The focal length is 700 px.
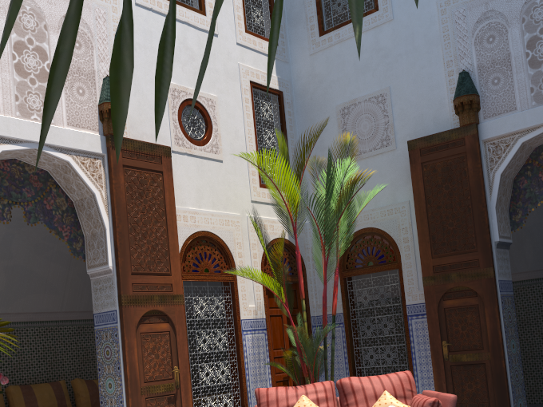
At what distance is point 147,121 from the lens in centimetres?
536

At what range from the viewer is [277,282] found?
510 cm

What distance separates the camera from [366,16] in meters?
6.45

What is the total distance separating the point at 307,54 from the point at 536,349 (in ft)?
12.7

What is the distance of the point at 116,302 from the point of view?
4757 millimetres

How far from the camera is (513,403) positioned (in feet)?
17.0

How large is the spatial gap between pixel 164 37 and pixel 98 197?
151 inches

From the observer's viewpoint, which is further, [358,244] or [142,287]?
[358,244]

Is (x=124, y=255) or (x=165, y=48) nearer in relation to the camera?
(x=165, y=48)

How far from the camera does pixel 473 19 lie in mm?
5778

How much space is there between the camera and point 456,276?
18.1ft

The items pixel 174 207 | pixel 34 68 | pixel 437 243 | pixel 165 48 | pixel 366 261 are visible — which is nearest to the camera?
pixel 165 48

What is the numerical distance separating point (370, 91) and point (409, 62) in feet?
1.37

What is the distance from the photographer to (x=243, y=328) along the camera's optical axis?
18.7ft

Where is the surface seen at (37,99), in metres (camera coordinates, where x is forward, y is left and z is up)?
(4.65, 1.53, 0.67)

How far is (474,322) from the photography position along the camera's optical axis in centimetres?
540

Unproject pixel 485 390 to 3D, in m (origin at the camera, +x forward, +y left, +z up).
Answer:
(5.28, -1.64, -1.43)

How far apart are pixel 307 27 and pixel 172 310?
10.5ft

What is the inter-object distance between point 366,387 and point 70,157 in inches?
99.4

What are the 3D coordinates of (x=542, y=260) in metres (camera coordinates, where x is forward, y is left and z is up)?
(7.46, -2.87, -0.61)

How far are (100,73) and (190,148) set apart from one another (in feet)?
3.06

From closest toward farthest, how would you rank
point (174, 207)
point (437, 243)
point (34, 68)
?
point (34, 68)
point (174, 207)
point (437, 243)
